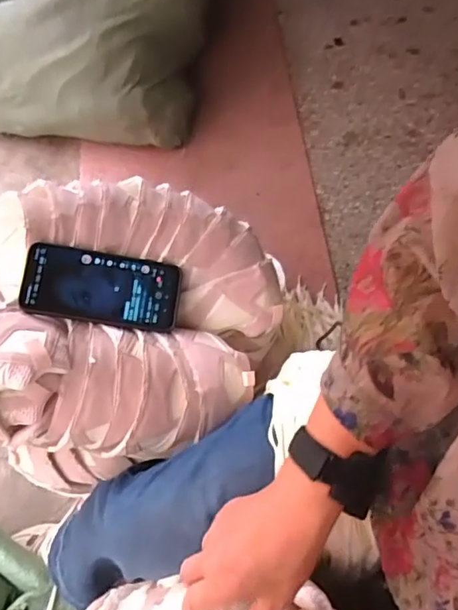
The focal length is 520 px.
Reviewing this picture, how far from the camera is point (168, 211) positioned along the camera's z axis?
24.11 inches

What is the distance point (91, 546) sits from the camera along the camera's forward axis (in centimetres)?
50.8

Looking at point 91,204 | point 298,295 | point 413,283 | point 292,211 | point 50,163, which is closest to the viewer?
point 413,283

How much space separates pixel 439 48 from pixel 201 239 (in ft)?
3.421

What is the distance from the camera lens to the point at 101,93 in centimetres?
104.6

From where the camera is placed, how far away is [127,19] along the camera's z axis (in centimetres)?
98.6

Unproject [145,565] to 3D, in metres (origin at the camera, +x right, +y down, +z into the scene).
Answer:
(-0.073, 0.232, 0.470)

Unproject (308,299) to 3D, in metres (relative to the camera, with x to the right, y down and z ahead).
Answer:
(0.153, -0.012, 0.993)

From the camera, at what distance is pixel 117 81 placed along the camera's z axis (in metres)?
1.047

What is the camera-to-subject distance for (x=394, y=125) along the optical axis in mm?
1180

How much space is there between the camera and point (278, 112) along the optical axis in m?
1.300

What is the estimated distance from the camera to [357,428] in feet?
1.110

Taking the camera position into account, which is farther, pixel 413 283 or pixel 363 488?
pixel 363 488

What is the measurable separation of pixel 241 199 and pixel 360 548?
2.718ft

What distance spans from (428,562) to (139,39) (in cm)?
100.0

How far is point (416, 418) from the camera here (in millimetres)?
340

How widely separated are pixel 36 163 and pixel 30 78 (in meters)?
0.248

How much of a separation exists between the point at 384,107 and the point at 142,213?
843mm

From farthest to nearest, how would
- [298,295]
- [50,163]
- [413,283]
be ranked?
[50,163]
[298,295]
[413,283]

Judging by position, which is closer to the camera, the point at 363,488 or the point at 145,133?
the point at 363,488

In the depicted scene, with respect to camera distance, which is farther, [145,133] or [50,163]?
[50,163]

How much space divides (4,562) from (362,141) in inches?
41.06

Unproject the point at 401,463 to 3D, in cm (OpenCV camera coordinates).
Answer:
(13.5, 12.3, 40.6)
